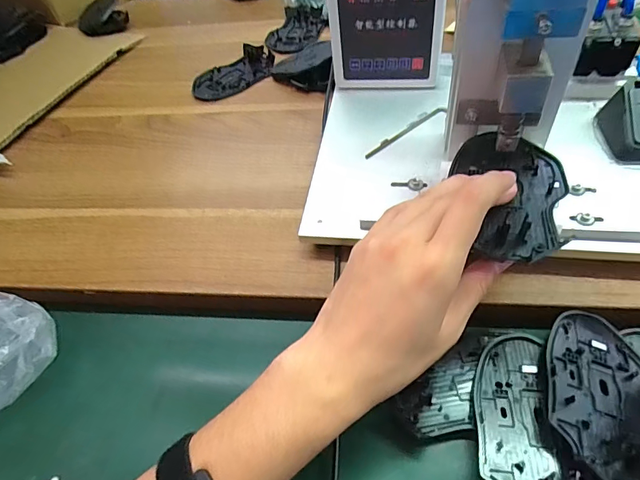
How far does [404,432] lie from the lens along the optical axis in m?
0.282

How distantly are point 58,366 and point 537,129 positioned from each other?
0.412 meters

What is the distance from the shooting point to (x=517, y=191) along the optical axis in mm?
280

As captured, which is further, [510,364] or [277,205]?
[277,205]

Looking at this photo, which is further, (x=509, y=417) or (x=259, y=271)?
(x=259, y=271)

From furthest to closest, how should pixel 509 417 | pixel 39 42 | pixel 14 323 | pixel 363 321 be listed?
pixel 39 42, pixel 14 323, pixel 509 417, pixel 363 321

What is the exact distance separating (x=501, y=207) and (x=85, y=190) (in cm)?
40.6

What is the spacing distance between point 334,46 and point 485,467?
1.262 ft

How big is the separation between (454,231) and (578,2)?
0.425 feet

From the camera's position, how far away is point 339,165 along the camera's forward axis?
38.1 cm

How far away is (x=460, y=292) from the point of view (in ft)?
0.820

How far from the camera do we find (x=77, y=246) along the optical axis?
39.6 cm

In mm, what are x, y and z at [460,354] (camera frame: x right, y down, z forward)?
(101, 82, 302)

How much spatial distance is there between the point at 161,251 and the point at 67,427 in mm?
149

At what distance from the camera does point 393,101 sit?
436 millimetres

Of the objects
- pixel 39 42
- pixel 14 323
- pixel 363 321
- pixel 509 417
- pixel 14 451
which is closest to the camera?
pixel 363 321

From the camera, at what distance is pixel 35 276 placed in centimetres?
37.9

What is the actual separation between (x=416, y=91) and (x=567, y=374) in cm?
30.0

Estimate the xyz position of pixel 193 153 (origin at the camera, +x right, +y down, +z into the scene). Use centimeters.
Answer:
(-13.9, -9.5, 46.8)

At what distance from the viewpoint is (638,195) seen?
0.318m

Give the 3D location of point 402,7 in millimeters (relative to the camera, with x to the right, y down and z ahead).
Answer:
(76, -214, 388)

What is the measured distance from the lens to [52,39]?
66.6 cm

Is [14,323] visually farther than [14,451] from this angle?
Yes
